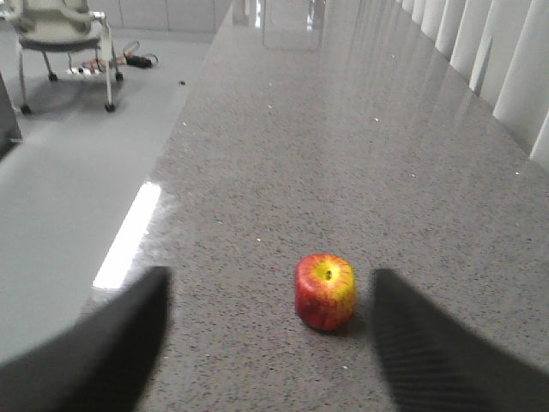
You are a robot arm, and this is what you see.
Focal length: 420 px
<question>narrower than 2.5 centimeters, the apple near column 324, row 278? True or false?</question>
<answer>false</answer>
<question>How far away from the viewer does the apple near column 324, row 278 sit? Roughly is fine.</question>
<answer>44 centimeters</answer>
